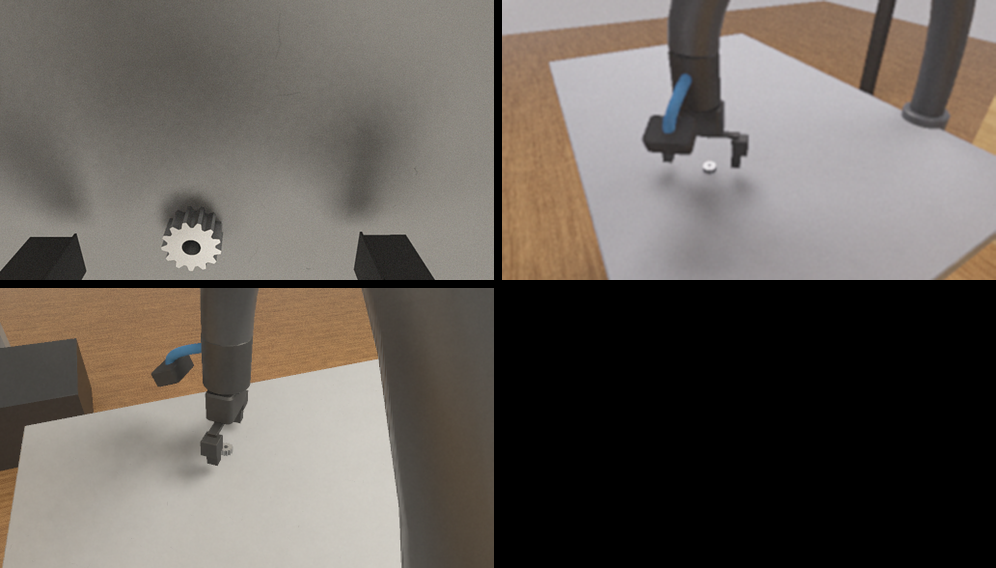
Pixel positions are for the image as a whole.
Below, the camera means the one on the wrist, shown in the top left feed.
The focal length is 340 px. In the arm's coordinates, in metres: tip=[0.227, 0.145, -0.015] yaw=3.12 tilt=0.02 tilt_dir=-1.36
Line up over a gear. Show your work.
Gear: pixel (195, 230)
Going straight down, the gripper lands at: (222, 223)
Offset right in the image ~ -0.008 m
Offset up in the image ~ 0.004 m
Image right, in the arm's axes = (cos(yaw), sin(yaw)) = (cos(3.12), sin(3.12)) = (-1.000, 0.022)
Image up, in the arm's axes = (-sin(yaw), cos(yaw)) = (-0.022, -1.000)
Move = offset right * image right + offset up * image up = -0.008 * (-1.000, 0.022) + 0.004 * (-0.022, -1.000) = (0.008, -0.004) m
New position = tip + move = (0.227, 0.145) + (0.008, -0.004) = (0.235, 0.141) m
Length of the move = sqrt(0.008**2 + (-0.004)**2) = 0.009 m
Lined up before moving (within 0.02 m)? 0.009 < 0.02, so yes
